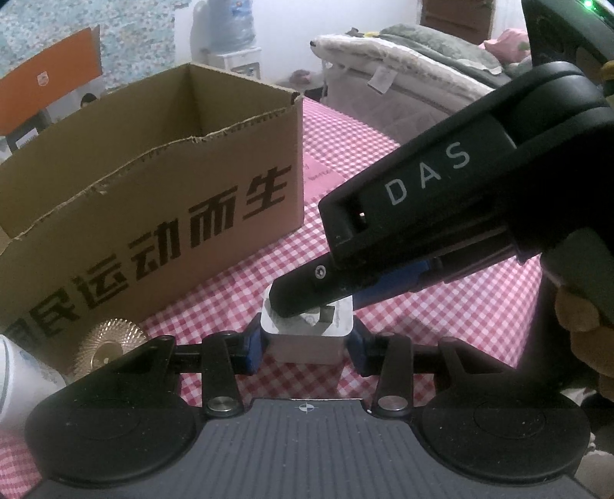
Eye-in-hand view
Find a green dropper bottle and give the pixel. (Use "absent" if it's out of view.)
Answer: absent
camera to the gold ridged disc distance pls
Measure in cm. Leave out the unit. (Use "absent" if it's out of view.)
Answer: 11.9
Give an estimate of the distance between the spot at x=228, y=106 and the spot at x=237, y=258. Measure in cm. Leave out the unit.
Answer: 13.4
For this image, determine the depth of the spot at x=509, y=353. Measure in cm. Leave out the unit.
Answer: 15.4
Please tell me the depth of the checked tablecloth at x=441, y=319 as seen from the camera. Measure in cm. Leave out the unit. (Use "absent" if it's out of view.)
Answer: 17.4
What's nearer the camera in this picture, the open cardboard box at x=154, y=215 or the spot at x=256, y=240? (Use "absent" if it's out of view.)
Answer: open cardboard box at x=154, y=215
